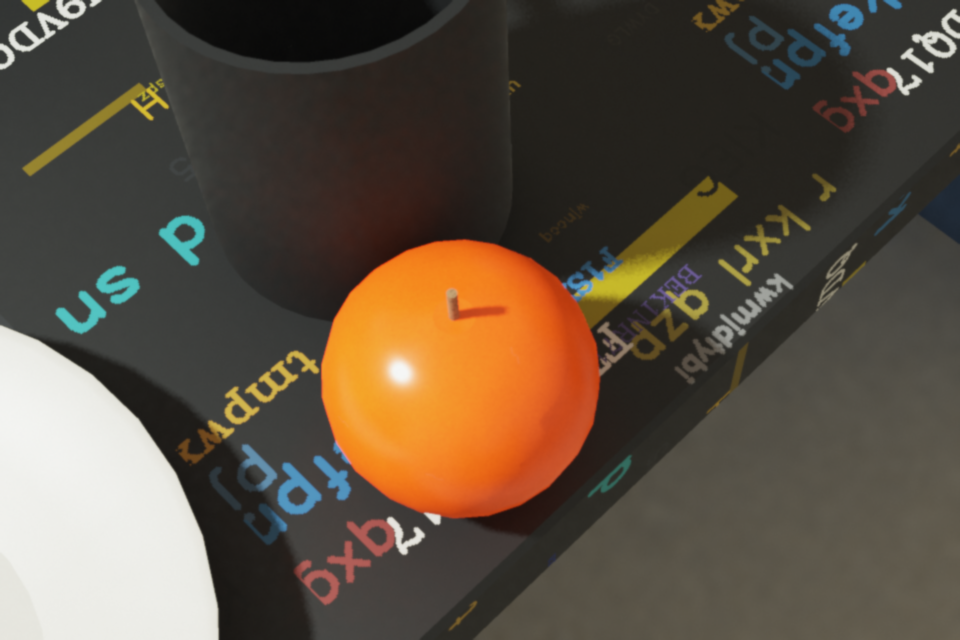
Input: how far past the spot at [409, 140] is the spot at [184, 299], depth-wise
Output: 7.0 centimeters.
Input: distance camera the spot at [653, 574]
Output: 113.5 centimeters.
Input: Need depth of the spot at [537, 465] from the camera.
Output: 35.2 centimeters.
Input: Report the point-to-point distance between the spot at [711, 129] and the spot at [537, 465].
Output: 13.6 centimeters.
